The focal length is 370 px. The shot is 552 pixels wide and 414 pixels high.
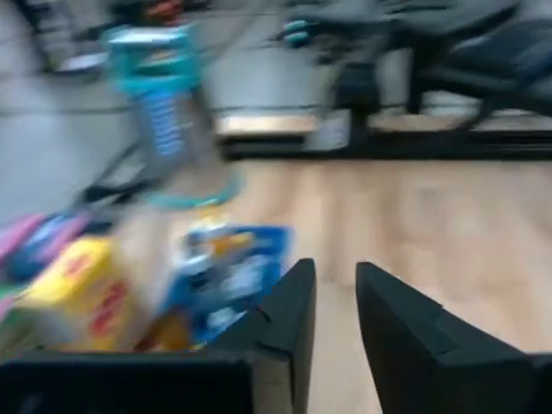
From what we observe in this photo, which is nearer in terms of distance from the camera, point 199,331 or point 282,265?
point 199,331

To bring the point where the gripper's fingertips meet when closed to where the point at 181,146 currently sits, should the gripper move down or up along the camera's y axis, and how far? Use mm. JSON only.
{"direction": "up", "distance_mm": 107}

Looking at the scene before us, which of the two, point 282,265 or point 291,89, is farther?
point 291,89

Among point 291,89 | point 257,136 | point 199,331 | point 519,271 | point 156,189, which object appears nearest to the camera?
point 199,331

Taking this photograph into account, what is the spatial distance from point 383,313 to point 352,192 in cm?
50.0

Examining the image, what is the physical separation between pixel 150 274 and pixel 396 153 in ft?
1.405

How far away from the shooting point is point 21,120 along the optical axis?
3.128m

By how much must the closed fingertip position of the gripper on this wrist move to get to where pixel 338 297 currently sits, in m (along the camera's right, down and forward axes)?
(0.053, 0.082, 0.307)

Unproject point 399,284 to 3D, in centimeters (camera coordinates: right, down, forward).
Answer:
(2.9, 1.8, 8.6)

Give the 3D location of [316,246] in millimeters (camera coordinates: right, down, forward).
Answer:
(54, 52, 483)

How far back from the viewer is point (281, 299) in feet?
0.259

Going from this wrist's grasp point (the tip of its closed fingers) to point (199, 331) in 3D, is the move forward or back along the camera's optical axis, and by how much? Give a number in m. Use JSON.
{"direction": "forward", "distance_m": 0.258}

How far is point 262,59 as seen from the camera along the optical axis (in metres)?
3.476

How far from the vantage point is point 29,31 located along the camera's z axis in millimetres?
3300

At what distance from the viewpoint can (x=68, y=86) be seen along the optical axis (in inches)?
136.35

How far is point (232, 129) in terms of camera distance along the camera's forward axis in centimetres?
74.7

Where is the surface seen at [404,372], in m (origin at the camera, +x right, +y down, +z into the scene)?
(0.024, 0.031, 0.069)

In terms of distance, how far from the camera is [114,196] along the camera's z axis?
60.2 cm

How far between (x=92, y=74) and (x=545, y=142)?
377.7 centimetres

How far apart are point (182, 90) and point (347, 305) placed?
1.119 ft

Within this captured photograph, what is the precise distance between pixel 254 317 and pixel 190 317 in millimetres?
328

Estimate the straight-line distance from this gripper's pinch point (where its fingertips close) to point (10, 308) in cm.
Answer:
28.3

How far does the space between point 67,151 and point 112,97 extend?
782 millimetres

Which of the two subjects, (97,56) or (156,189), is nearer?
(156,189)

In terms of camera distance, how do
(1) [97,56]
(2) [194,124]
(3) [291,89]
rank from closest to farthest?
(2) [194,124] → (3) [291,89] → (1) [97,56]

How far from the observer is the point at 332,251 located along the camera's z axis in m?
0.474

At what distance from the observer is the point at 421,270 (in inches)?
16.94
